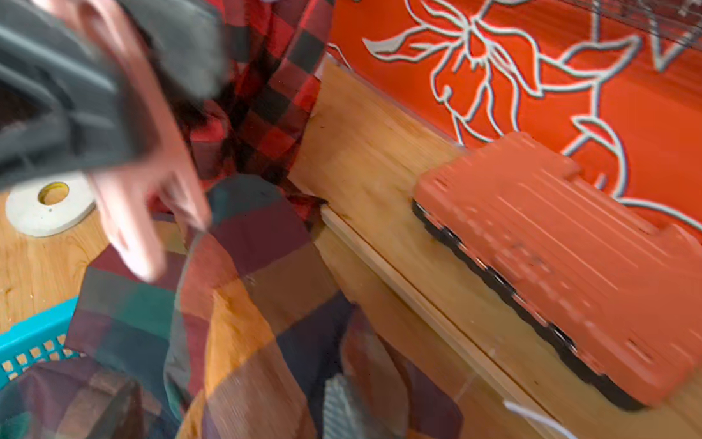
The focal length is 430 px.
[request] need distance pixel [673, 251] to pixel [292, 316]
[A] 144 cm
[B] 81 cm
[C] 45 cm
[D] 25 cm
[reply] [C]
[request] How far does pixel [254, 291] lie from the point of view of this shot?
[A] 40 cm
[B] 69 cm
[C] 24 cm
[reply] [C]
[request] Determine whether pixel [311, 1] is positioned at a distance of less than 80 cm from the camera.
[A] Yes
[B] No
[reply] [A]
[request] Quick one: depth of pixel [190, 276]?
[A] 24 cm
[B] 110 cm
[C] 51 cm
[reply] [A]
[request] is the camera less than 44 cm away from pixel [18, 400]
[A] Yes
[B] No
[reply] [A]
[request] Find the depth of pixel [292, 316].
[A] 7 cm
[B] 25 cm
[C] 13 cm
[D] 47 cm
[reply] [B]
